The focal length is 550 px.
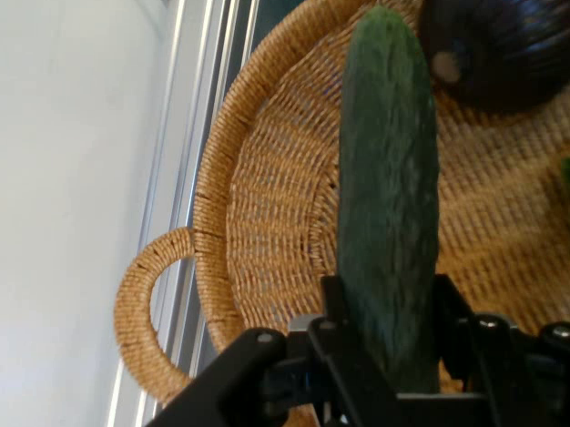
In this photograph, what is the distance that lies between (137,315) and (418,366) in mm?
173

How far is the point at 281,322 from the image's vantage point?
1.075 ft

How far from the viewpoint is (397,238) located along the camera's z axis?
0.158m

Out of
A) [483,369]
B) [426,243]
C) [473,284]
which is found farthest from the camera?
[473,284]

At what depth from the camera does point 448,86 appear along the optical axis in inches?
10.77

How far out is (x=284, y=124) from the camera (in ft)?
1.106

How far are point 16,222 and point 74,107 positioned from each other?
0.101 meters

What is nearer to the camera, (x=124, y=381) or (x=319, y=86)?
(x=319, y=86)

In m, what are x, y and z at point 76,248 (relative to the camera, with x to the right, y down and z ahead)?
(-0.166, 0.028, 0.444)

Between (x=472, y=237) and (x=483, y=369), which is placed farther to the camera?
(x=472, y=237)

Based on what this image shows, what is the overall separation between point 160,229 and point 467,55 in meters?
0.296

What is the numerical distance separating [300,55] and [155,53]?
20.9 cm

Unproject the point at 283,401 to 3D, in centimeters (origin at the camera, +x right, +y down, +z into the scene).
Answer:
(0.0, 4.4, 13.1)

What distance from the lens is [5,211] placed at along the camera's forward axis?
399mm

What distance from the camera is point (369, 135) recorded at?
6.50 inches

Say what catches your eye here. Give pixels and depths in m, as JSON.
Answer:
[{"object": "woven basket floor", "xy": [284, 222], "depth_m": 0.347}, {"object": "purple fruit", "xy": [503, 48], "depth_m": 0.244}, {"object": "cucumber", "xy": [389, 195], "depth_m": 0.160}]

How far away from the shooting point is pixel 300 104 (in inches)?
13.10

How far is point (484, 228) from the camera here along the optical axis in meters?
0.305
